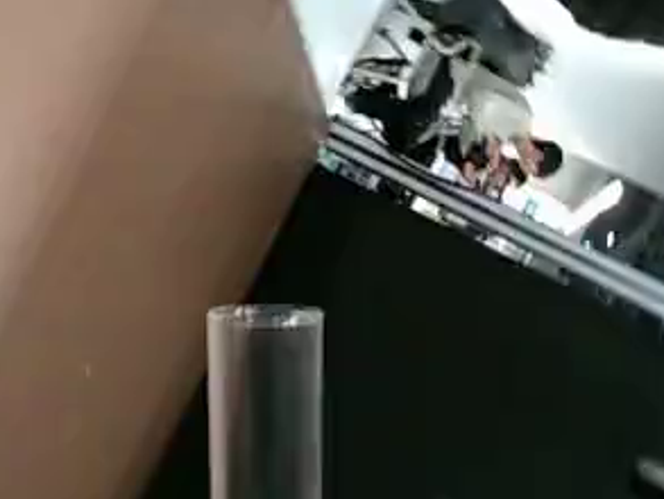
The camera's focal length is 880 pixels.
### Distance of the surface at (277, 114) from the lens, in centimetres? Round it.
Roughly 108 cm

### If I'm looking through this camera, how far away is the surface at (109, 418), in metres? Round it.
Roughly 0.99 m

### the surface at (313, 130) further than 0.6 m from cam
Yes

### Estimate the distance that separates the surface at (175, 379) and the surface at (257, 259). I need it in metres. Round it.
Roughly 0.24 m

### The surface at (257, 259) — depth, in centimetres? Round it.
Roughly 135 cm

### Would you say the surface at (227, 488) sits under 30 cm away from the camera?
Yes

